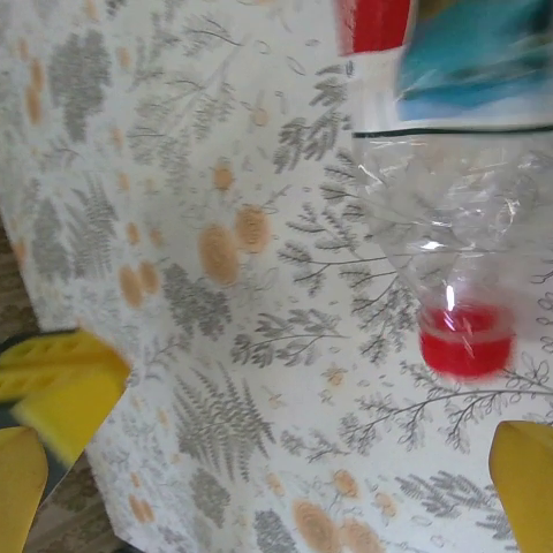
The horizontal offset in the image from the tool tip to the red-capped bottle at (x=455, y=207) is 7.6 centimeters to the right.
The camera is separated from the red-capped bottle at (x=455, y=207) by 17.7 centimeters.
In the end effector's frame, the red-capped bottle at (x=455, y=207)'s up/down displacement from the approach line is 2.1 centimeters up.
